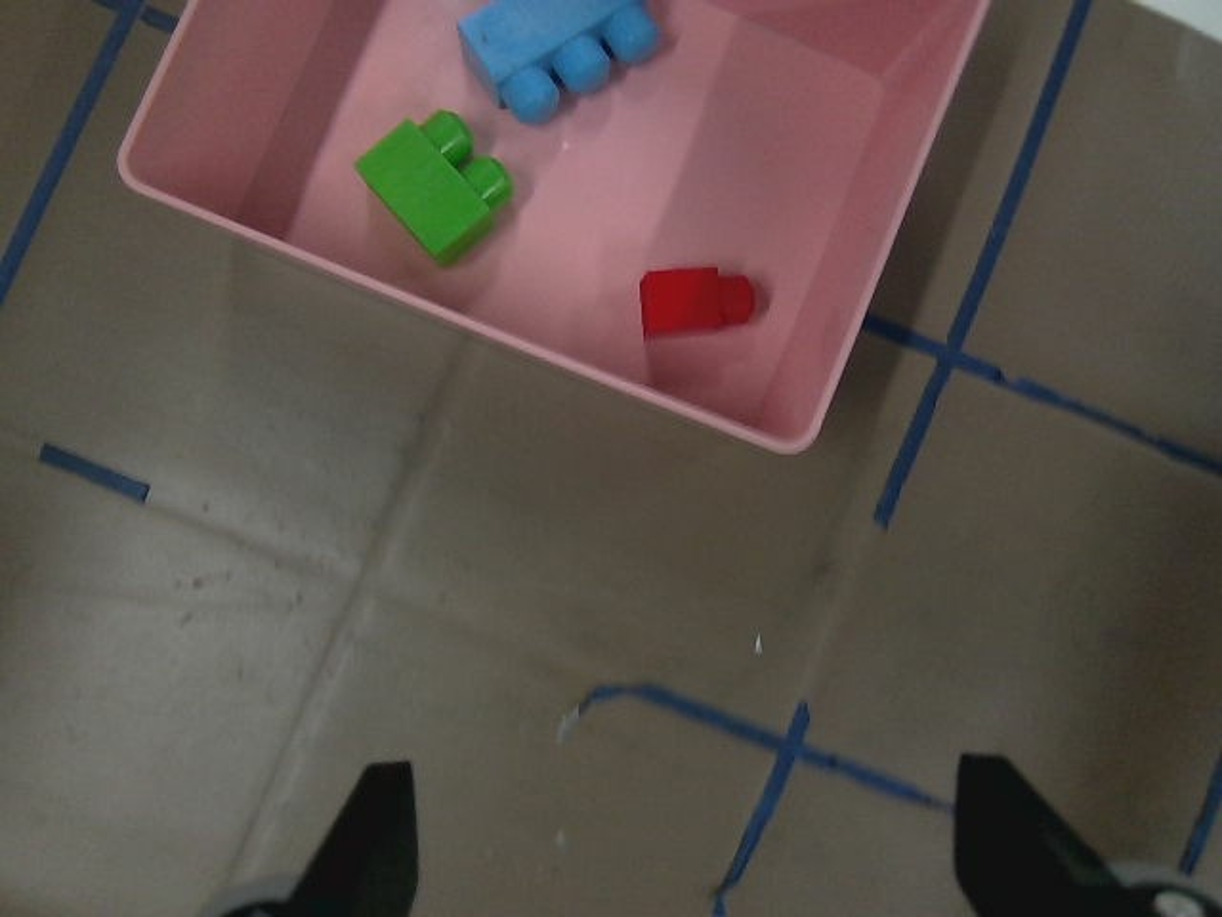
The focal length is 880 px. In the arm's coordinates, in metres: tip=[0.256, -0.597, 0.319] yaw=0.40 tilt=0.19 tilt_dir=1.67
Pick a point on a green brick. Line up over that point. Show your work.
Green brick: at (443, 191)
Spot straight below the gripper: (608, 617)
Error right in the picture ≈ -0.083 m
Error up in the picture ≈ 0.221 m
Picture right, in the arm's axes = (cos(yaw), sin(yaw)) = (cos(0.40), sin(0.40)) = (0.921, 0.389)
Picture up, in the arm's axes = (-sin(yaw), cos(yaw)) = (-0.389, 0.921)
Move = error right × picture right + error up × picture up = -0.083 × (0.921, 0.389) + 0.221 × (-0.389, 0.921) = (-0.162, 0.171) m
Goal = tip + move = (0.256, -0.597) + (-0.162, 0.171) = (0.094, -0.426) m
Distance to move = √((-0.162)² + 0.171²) = 0.236 m
Lined up before the move (within 0.02 m)? 0.236 ≥ 0.02, so no
